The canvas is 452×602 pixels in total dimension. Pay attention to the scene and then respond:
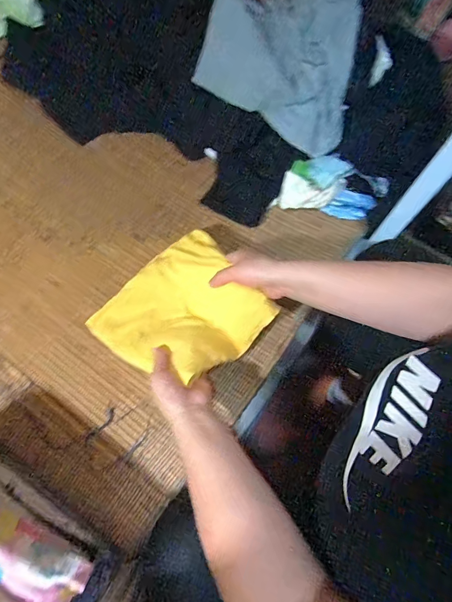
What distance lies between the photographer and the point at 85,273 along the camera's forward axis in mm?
582

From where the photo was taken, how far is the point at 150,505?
1.443 feet

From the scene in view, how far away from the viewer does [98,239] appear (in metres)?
0.60

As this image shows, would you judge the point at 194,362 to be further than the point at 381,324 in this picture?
Yes

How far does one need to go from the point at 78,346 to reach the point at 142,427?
161mm

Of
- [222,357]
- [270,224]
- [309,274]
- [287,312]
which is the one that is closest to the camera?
[309,274]

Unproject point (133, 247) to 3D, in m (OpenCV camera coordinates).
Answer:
(-0.157, -0.091, 0.602)

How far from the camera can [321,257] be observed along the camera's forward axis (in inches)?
22.39

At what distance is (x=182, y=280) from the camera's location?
53.5 centimetres

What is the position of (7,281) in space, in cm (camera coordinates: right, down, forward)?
(-34.6, -3.0, 56.3)

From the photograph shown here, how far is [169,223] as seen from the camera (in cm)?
61.7

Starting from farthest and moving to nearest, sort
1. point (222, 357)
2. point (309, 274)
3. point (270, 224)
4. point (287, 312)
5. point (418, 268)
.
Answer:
point (270, 224) > point (287, 312) > point (222, 357) > point (309, 274) > point (418, 268)

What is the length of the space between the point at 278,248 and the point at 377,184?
0.621 feet

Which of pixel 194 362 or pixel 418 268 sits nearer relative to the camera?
pixel 418 268

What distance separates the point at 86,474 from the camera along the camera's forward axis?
18.09 inches

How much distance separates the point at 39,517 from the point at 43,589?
0.287 ft

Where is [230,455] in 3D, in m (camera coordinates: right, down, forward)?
(0.004, 0.156, 0.357)

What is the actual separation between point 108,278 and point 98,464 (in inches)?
10.89

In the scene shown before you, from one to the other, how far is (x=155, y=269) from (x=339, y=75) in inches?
15.18

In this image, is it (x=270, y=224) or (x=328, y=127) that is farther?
(x=270, y=224)

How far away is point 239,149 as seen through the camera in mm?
596

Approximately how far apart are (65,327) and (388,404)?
1.522 feet

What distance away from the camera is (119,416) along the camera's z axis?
49.9 cm
